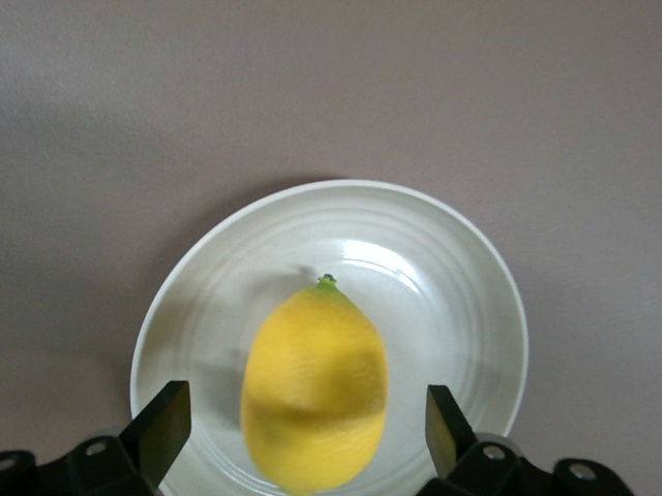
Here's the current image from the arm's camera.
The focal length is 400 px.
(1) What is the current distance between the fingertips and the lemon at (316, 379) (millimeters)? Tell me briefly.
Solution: The gap between the jaw tips and the lemon at (316, 379) is about 21 mm.
